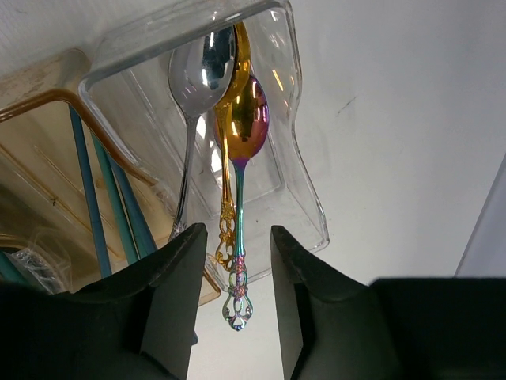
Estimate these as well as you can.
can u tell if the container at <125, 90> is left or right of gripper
Pretty sure it's left.

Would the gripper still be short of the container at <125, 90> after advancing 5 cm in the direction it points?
Yep

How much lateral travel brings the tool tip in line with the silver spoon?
About 1.8 cm left.

